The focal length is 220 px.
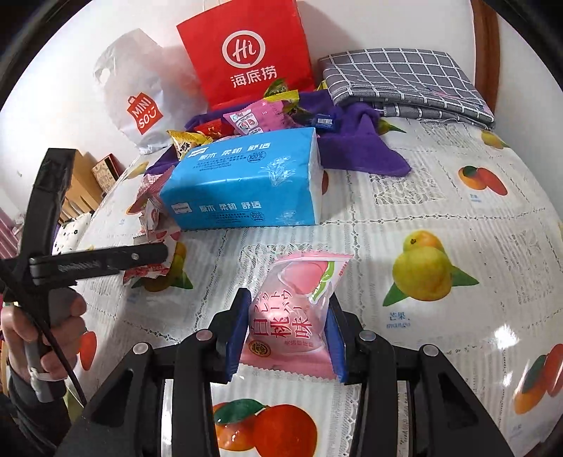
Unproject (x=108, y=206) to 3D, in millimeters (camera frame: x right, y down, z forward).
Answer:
(-387, -72, 350)

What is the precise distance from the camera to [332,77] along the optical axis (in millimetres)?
305

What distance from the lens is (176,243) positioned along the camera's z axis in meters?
0.220

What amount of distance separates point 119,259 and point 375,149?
0.260 meters

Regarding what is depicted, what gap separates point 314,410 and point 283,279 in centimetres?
9.0

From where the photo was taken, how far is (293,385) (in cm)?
11.8

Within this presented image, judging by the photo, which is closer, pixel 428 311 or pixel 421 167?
pixel 428 311

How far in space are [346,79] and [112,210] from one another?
50.2cm

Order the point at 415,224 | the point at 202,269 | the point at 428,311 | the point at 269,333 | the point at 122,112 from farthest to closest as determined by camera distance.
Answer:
the point at 122,112
the point at 202,269
the point at 415,224
the point at 428,311
the point at 269,333

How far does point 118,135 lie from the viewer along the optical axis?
1.819 ft

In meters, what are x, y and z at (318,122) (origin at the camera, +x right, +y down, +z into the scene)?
(0.048, -0.173, 0.286)

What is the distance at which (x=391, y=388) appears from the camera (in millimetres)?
48

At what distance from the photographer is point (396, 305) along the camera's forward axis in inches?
5.25

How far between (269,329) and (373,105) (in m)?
0.349

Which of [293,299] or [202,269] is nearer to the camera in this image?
[293,299]

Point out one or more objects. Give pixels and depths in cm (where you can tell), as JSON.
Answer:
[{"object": "fruit-print tablecloth", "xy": [440, 218], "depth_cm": 16.6}, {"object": "blue tissue pack", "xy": [246, 179], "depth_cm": 16.7}, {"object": "pink peach snack packet", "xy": [296, 309], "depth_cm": 10.0}, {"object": "purple cloth", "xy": [352, 148], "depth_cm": 21.3}, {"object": "red paper bag", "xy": [246, 53]}, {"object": "white Miniso bag", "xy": [141, 95], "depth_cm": 32.0}]

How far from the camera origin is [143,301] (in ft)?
0.594

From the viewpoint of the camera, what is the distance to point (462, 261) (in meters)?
0.136
